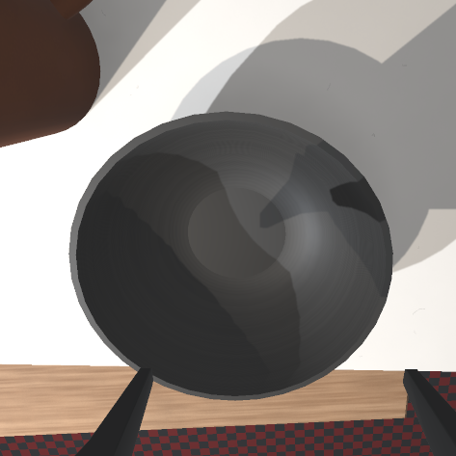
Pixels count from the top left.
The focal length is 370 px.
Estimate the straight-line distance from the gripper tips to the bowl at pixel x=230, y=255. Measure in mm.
My estimate: 82 mm.
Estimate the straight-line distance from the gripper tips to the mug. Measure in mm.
My estimate: 138 mm.
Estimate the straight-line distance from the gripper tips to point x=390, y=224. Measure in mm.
My estimate: 110 mm.
